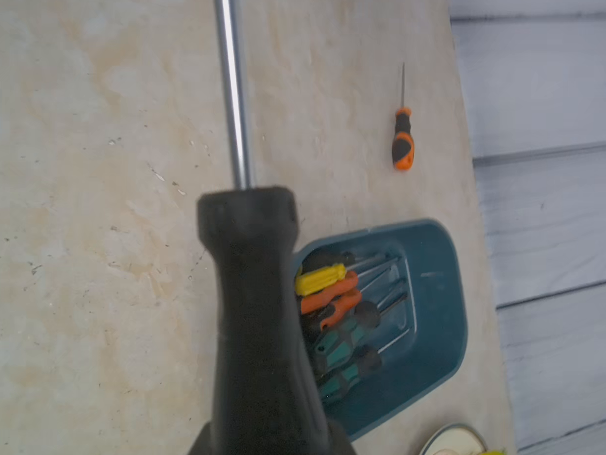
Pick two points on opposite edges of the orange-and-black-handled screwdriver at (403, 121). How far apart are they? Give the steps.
Physical span ~ 15.2 cm
Endpoints: (403, 64), (403, 171)
Span in pixels = 171 - 64 = 107 px
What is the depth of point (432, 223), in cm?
35.9
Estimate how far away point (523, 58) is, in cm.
50.5
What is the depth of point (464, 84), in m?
0.537
